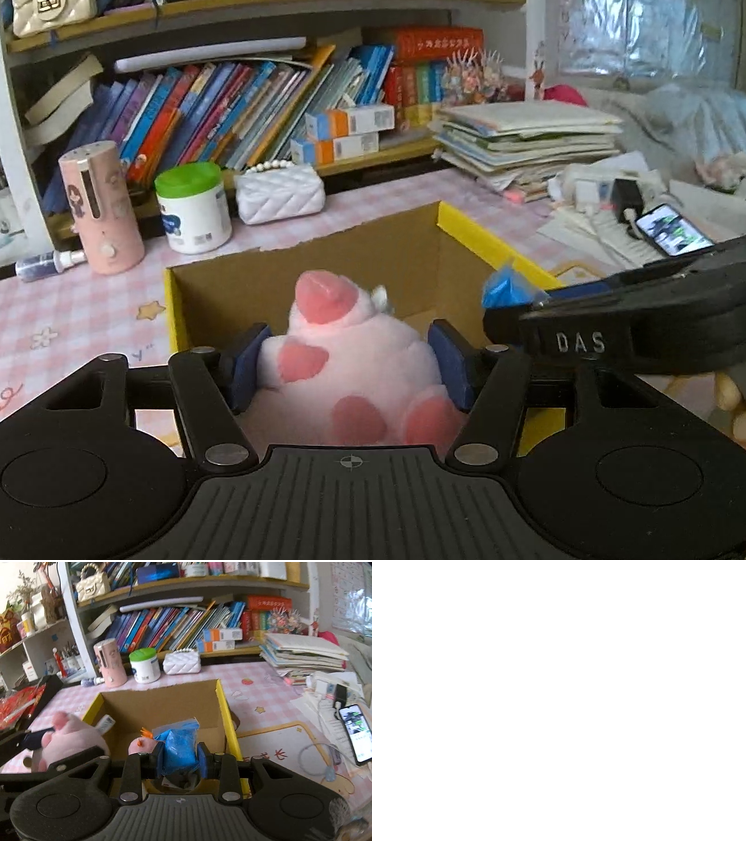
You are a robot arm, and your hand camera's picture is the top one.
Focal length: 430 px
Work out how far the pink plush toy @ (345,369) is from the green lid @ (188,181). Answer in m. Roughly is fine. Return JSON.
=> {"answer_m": 0.46}
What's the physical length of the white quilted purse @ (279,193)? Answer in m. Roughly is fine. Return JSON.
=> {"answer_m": 0.12}
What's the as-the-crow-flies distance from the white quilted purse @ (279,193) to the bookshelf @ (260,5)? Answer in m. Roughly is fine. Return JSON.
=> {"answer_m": 0.30}
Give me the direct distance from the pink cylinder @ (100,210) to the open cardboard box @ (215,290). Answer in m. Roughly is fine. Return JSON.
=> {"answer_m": 0.27}
